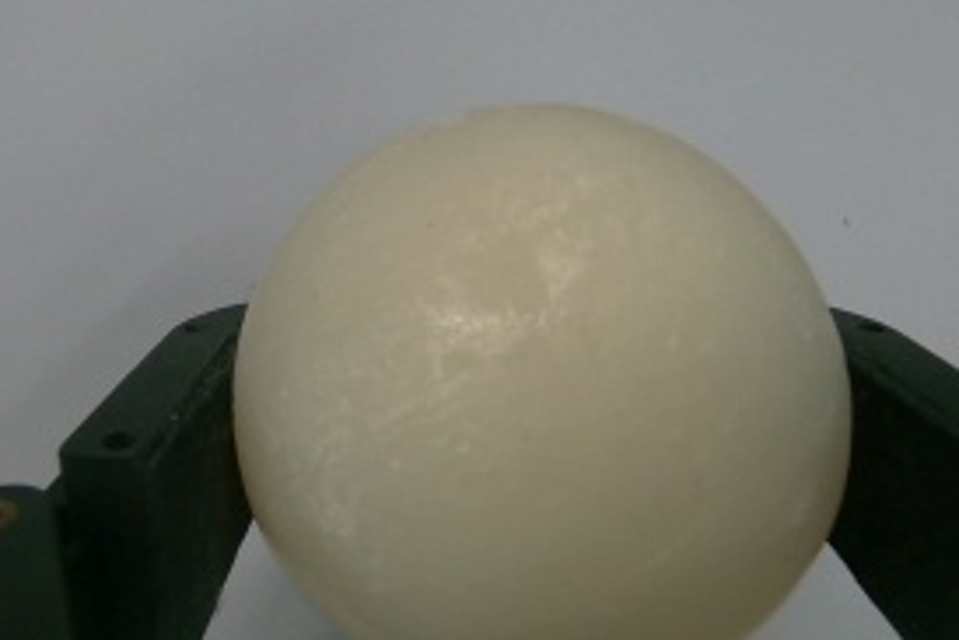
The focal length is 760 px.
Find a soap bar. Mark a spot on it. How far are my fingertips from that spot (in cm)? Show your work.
Where the fingertips would meet: at (506, 358), depth ~ 11.4 cm
Soap bar: at (540, 375), depth ~ 6.4 cm
Forward = object depth - fingertip depth = 6.4 - 11.4 = -5.0 cm
Right of the fingertips ~ -0.1 cm
Down from the fingertips ~ -0.2 cm
Total distance = sqrt(forward**2 + right**2 + down**2) = sqrt((-5.0)**2 + (-0.1)**2 + (-0.2)**2) = 5.0 cm
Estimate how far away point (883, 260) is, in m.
0.17
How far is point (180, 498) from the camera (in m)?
0.07
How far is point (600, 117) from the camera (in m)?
0.08
